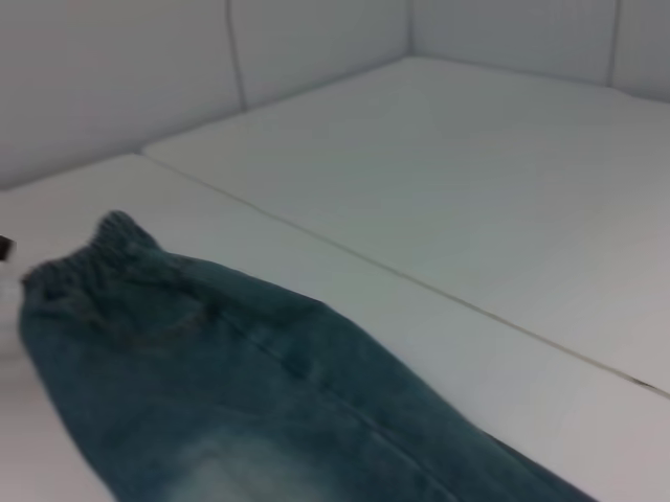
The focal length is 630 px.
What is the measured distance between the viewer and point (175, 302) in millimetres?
519

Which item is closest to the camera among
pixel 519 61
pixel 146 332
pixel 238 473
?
pixel 238 473

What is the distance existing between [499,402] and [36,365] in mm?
337

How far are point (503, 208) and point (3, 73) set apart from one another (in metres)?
0.61

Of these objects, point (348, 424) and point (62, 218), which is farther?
point (62, 218)

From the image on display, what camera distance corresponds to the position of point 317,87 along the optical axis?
3.666 ft

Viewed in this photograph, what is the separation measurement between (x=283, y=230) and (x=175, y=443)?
0.30 metres

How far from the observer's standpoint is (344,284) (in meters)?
0.56

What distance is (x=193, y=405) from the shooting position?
425 mm

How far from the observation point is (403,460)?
37.2 centimetres

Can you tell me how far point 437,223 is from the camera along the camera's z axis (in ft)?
2.12

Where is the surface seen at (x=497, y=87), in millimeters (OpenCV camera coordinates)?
(256, -272, 1049)

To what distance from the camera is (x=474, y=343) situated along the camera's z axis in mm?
474

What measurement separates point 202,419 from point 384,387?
4.72 inches

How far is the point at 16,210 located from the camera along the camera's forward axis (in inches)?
29.54

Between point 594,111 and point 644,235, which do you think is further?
point 594,111

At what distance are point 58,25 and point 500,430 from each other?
715mm

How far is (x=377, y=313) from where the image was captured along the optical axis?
517mm

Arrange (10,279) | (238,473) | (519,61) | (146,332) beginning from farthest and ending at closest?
(519,61) → (10,279) → (146,332) → (238,473)

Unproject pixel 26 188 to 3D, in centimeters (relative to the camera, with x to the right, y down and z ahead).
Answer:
(-39.7, -8.1, 80.8)

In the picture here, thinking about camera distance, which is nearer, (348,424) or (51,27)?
(348,424)

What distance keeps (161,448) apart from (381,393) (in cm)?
14.1

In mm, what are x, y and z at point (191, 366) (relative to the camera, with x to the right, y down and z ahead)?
(-109, 82, 459)
